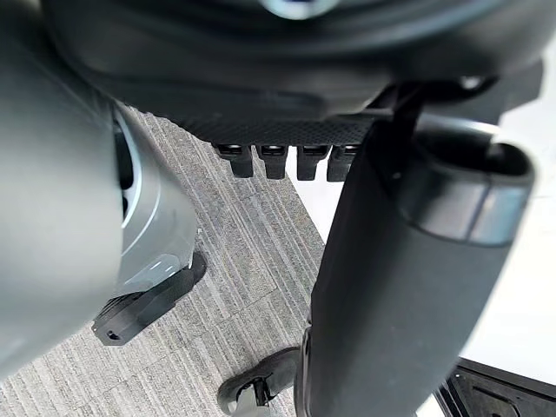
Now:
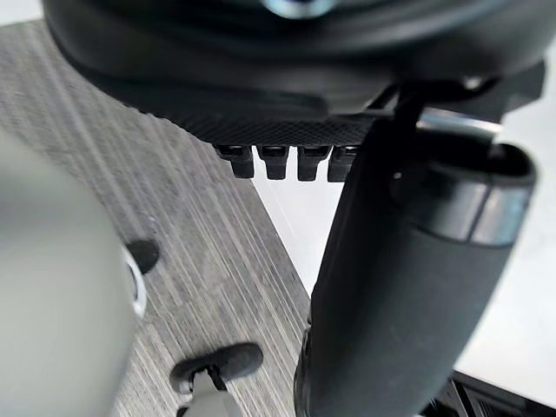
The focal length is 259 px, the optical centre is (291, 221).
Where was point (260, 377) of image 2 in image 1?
hidden
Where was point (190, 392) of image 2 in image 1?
[236, 410]
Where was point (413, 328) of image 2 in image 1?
on the gripper
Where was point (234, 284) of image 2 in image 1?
[280, 296]
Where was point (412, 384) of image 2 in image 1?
on the gripper
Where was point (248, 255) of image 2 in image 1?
[293, 266]
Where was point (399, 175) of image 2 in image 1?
on the gripper
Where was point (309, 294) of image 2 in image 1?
hidden
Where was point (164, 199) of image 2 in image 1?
[211, 210]
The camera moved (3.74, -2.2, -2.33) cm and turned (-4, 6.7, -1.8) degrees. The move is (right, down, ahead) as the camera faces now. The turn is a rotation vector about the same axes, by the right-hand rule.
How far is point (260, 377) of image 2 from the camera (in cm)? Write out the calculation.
Match in image 1: hidden, so can't triangulate
Depth by eye: about 60.5 cm
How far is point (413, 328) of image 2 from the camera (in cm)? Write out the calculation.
Match in image 1: it moves with the camera, so can't triangulate
Depth by eye: about 4.7 cm
